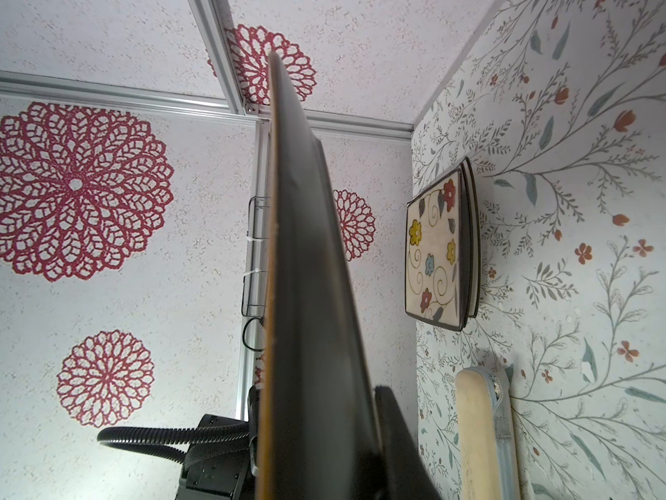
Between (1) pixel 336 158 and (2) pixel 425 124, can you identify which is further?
(1) pixel 336 158

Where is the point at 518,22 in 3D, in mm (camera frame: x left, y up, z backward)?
(-230, 265, -323)

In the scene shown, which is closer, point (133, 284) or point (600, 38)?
point (600, 38)

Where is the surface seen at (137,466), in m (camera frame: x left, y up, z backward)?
(0.380, -0.396, -0.587)

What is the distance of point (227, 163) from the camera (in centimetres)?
67.2

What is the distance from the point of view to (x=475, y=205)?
37.3 cm

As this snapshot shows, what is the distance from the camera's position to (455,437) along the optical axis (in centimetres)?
44.2

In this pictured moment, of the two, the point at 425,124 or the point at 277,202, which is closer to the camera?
the point at 277,202

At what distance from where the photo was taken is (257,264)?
0.632 metres

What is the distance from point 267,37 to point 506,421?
643mm

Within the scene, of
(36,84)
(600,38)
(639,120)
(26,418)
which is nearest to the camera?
(639,120)

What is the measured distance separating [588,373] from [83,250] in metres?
0.843

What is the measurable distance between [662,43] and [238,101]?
64.7 cm

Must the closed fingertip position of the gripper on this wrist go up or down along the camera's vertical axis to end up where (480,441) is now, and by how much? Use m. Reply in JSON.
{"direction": "down", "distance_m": 0.161}

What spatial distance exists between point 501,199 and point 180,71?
64.0 centimetres

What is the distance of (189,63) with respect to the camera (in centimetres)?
56.5

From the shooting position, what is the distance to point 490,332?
1.184 feet

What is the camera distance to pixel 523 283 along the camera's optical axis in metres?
0.307

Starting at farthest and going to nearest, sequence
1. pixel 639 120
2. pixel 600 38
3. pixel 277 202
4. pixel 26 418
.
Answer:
pixel 26 418 > pixel 600 38 > pixel 639 120 > pixel 277 202

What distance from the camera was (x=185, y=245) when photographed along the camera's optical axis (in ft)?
2.108

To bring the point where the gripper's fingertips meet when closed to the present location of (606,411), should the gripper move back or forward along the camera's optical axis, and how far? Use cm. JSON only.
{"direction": "forward", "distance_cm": 12.0}

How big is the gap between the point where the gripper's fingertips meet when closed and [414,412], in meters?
0.662

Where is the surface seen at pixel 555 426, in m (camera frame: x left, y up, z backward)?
(-0.220, -0.163, -0.261)

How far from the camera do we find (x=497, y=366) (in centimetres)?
34.6

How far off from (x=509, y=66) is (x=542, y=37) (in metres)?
0.051

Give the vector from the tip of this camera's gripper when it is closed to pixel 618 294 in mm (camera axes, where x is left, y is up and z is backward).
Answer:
(-223, 15, -112)

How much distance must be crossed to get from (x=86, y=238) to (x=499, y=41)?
0.822 m
